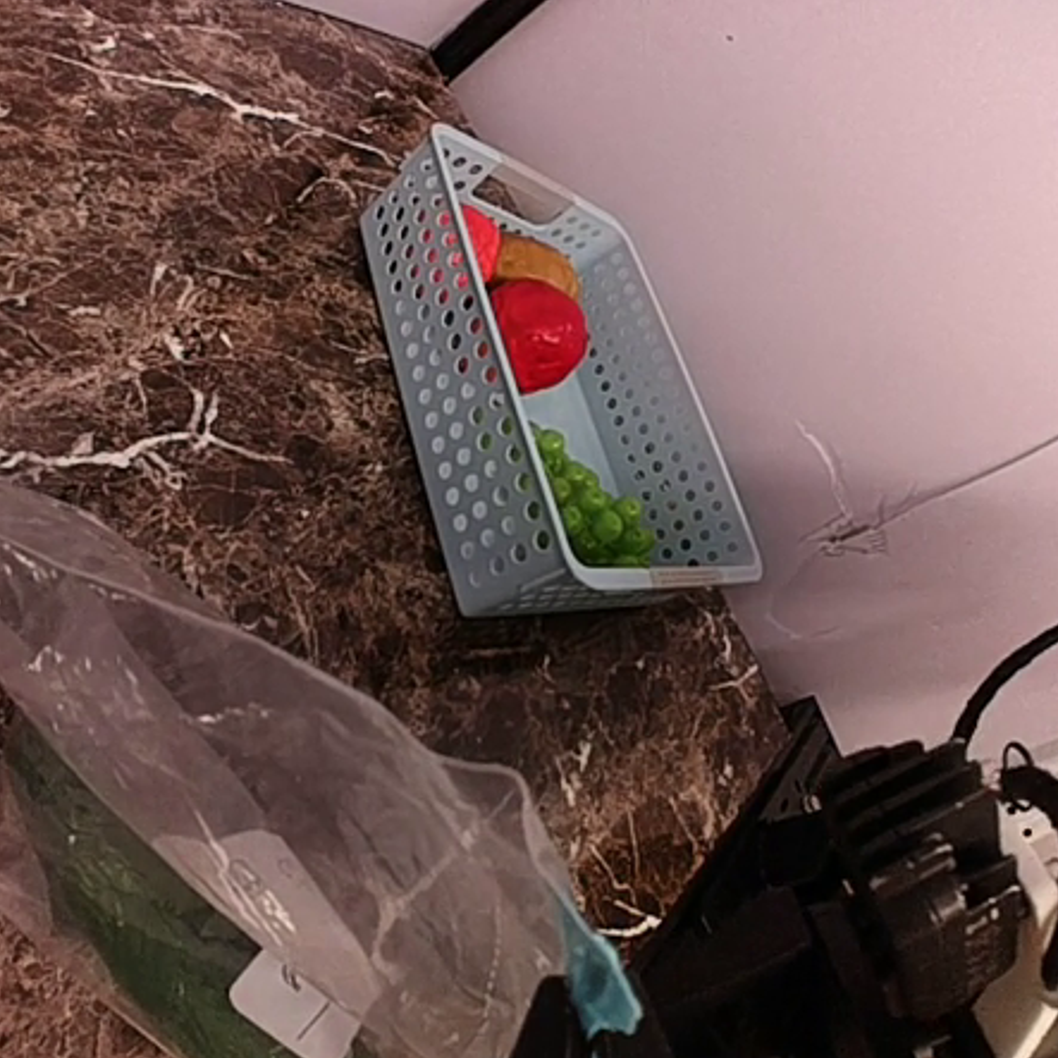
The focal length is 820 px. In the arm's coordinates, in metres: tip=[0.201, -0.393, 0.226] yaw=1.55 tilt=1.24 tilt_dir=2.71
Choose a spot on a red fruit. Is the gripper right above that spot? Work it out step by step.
Red fruit: at (540, 328)
Spot straight below the gripper: (85, 999)
Gap right in the image ≈ 0.127 m
Gap up in the image ≈ 0.377 m
Image right, in the arm's axes = (cos(yaw), sin(yaw)) = (cos(1.55), sin(1.55)) = (0.021, 1.000)
Image up, in the arm's axes = (-sin(yaw), cos(yaw)) = (-1.000, 0.021)
Move = gap right * image right + gap up * image up = 0.127 * (0.021, 1.000) + 0.377 * (-1.000, 0.021) = (-0.374, 0.135) m
Target = tip + move = (0.201, -0.393) + (-0.374, 0.135) = (-0.173, -0.258) m
Distance to move = sqrt((-0.374)^2 + 0.135^2) = 0.398 m
Lined up (within 0.02 m)? 0.398 >= 0.02, so no
